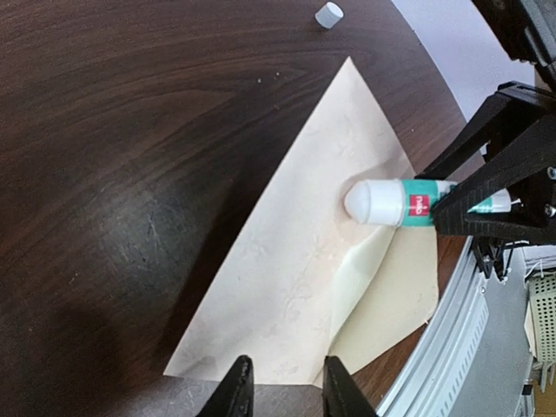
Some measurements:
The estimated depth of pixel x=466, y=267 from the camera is 33.7 cm.
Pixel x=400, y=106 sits 32.3 cm from the camera.
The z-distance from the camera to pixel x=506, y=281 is 43.6 cm.
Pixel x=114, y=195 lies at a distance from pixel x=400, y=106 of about 32.2 cm.
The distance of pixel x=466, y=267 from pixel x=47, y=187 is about 43.3 cm.
